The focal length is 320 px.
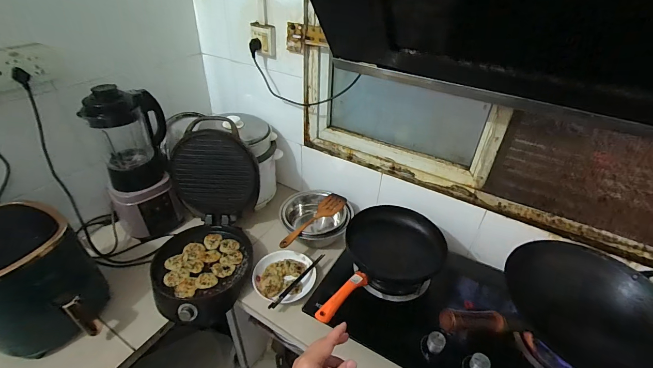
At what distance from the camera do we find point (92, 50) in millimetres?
1029

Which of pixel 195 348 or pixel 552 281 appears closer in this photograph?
pixel 552 281

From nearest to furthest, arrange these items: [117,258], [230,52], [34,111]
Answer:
[34,111] → [117,258] → [230,52]

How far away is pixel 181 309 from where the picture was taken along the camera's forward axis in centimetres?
84.6

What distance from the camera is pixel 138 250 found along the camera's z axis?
1.087 metres

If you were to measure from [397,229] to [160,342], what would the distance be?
3.478 feet

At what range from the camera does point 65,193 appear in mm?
1002

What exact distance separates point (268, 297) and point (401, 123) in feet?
2.204

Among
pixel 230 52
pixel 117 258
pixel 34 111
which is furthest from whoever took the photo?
pixel 230 52

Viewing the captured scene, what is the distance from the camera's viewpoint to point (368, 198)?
120.7 centimetres

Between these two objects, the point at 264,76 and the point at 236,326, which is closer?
the point at 264,76

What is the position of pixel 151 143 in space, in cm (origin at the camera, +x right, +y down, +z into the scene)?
(-58.4, -13.6, 106.4)

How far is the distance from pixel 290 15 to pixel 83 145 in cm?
77.6

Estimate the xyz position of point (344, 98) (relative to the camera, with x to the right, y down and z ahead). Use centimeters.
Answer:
(6.2, -28.9, 108.3)

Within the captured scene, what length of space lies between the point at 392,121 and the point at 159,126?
30.51 inches

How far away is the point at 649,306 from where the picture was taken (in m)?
0.713

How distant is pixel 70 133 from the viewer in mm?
1040

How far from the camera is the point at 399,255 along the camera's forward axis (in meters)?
0.893

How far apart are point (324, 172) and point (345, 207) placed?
0.678 feet

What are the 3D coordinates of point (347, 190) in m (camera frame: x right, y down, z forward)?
(0.082, 0.025, 1.242)

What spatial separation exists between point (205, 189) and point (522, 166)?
0.998 meters

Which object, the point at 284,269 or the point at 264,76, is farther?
the point at 264,76

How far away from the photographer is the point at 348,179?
1.230 m
